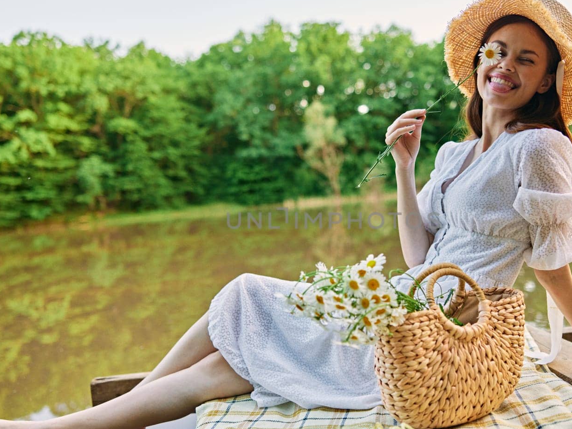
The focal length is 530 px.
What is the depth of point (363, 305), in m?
0.916
